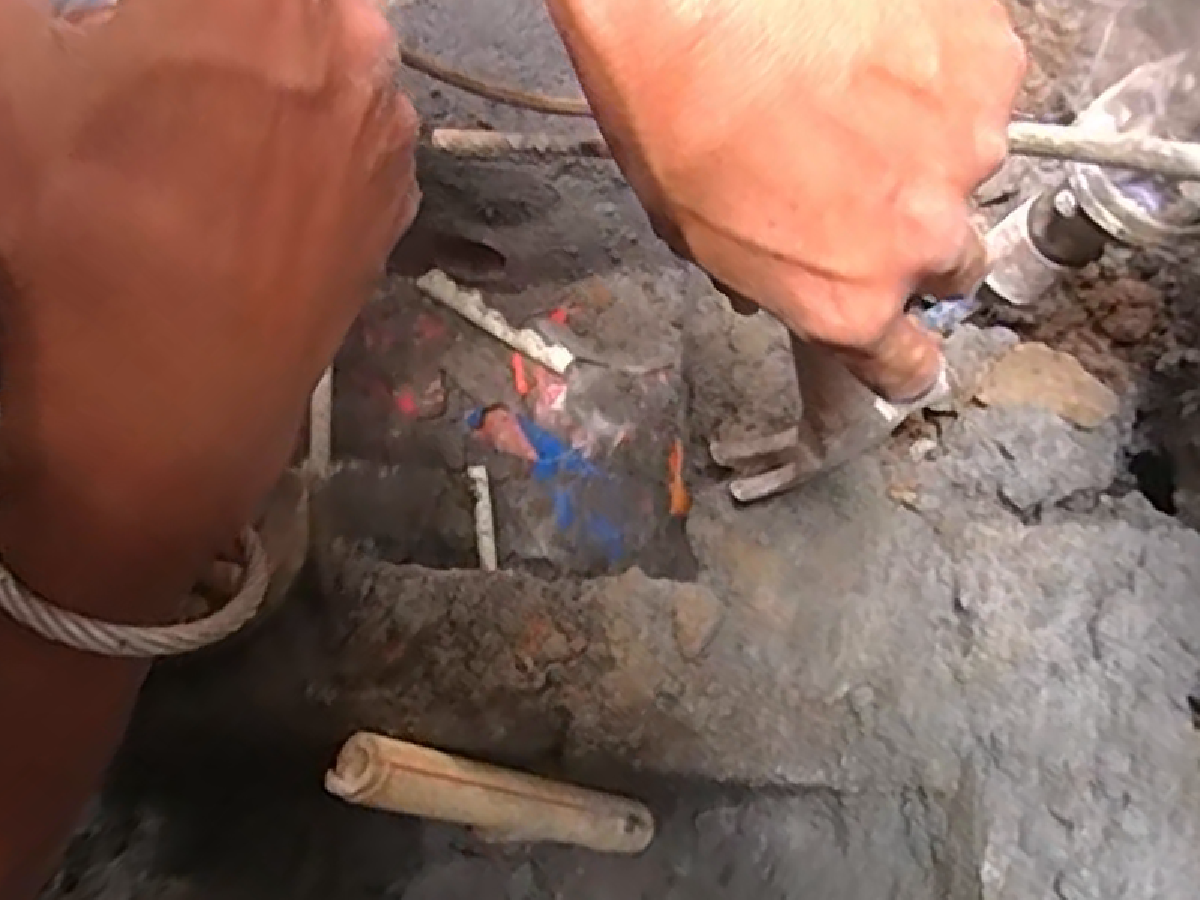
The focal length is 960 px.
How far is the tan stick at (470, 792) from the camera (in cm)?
53.4
